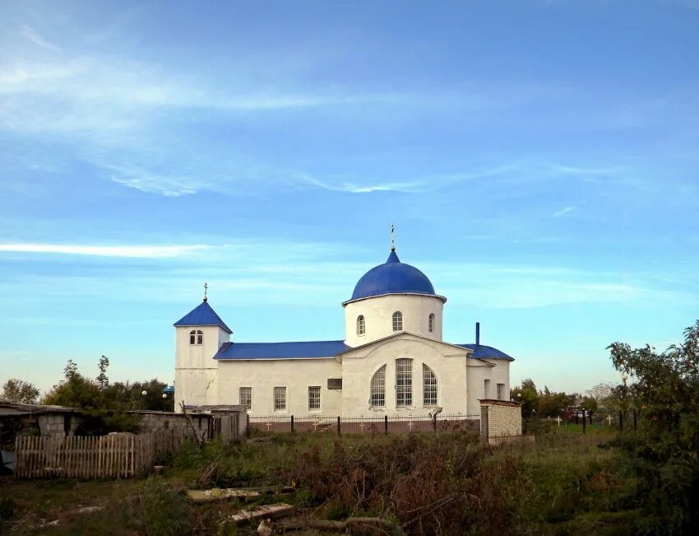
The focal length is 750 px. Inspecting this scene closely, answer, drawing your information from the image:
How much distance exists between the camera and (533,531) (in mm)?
14625

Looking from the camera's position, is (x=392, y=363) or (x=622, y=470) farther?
(x=392, y=363)

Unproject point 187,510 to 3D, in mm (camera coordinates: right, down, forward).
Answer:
(-2944, 4405, 13602)

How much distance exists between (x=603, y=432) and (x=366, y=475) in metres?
13.8

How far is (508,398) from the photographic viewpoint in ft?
136

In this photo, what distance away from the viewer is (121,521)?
1359 cm

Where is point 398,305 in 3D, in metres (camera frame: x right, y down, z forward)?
(2.67, 2.07, 40.81)

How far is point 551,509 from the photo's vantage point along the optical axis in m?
15.7

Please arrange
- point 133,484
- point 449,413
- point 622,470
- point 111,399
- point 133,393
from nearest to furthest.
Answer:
point 622,470, point 133,484, point 111,399, point 133,393, point 449,413

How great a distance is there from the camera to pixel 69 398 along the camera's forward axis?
22.0 metres

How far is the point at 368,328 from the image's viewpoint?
41469mm

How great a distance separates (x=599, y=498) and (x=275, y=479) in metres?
7.18

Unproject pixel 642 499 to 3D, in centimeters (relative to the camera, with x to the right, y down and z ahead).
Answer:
(507, 400, 1291)

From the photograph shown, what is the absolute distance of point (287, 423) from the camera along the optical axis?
39125 mm

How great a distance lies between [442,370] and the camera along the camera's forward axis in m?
38.1

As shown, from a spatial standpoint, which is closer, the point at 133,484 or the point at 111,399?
the point at 133,484

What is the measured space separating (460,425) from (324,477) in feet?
62.6

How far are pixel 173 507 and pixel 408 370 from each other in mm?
25871

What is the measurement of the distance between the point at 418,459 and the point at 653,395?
21.8 feet

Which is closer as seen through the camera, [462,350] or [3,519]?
[3,519]

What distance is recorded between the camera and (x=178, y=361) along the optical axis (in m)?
42.6

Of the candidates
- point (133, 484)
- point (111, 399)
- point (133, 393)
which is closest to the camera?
point (133, 484)

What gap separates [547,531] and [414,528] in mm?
2827
